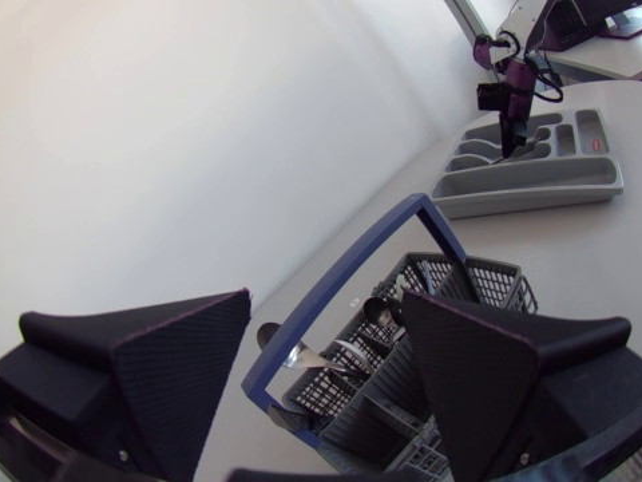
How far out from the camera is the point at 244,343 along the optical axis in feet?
2.125

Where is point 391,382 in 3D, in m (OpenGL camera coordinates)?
(0.062, -0.128, -0.248)

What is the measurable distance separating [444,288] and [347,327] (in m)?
0.108

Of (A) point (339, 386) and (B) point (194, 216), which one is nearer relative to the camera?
(A) point (339, 386)

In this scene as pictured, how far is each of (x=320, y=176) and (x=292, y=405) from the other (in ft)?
1.975

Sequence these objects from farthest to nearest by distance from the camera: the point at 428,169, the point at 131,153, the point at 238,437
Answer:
the point at 428,169 > the point at 131,153 > the point at 238,437

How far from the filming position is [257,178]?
0.712 metres

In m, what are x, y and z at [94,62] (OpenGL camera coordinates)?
(-0.564, 0.424, -0.490)

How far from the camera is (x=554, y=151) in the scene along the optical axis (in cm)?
38.4

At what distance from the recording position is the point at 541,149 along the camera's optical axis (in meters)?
0.413

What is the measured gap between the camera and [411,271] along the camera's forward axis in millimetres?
350

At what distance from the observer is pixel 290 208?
0.758 meters

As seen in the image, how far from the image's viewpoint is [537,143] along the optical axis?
418 mm

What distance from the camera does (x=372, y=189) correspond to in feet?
2.769

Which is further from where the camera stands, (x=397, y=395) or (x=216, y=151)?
(x=216, y=151)

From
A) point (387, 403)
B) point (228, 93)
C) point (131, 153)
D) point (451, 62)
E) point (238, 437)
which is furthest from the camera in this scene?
point (451, 62)

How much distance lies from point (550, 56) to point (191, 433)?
1422 mm

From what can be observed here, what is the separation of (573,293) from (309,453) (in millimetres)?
383

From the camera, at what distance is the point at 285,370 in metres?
0.500

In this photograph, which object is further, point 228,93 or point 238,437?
point 228,93

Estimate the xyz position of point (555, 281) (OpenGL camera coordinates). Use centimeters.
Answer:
(29.0, -5.7, -29.2)

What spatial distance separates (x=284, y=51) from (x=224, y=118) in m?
0.245

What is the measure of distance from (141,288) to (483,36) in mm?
893
